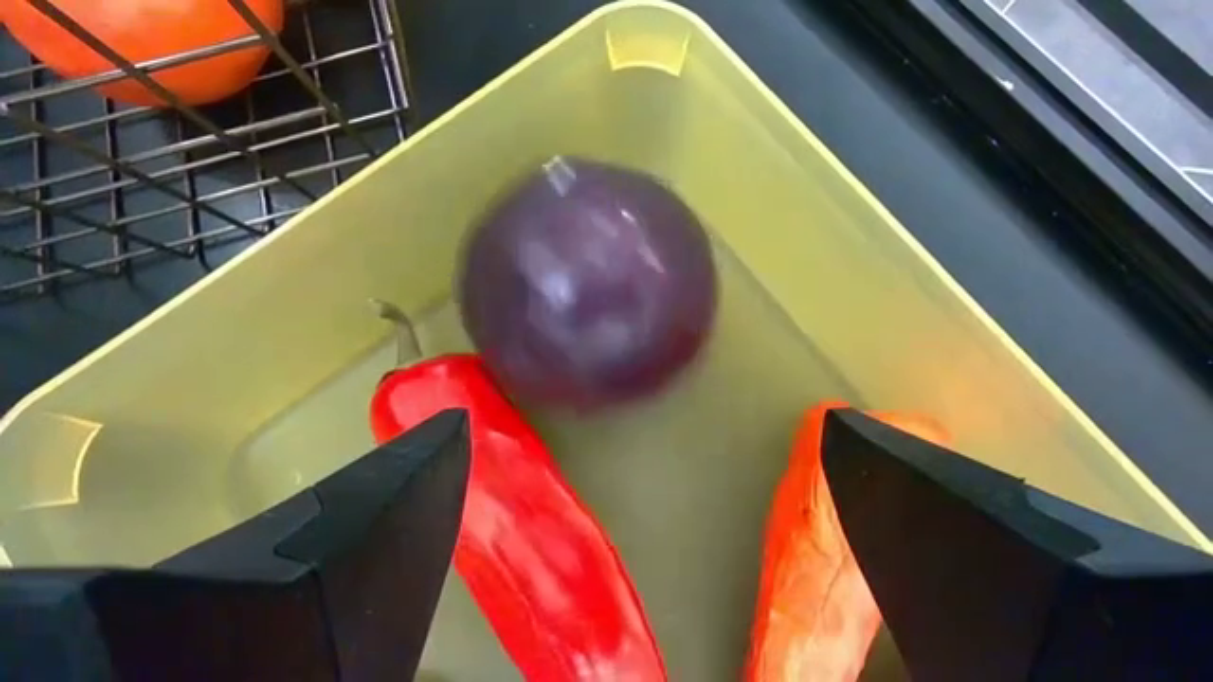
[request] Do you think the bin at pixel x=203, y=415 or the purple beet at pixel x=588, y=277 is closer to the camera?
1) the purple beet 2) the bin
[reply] 1
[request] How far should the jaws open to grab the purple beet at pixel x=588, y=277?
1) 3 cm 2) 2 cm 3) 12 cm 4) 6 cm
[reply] 4
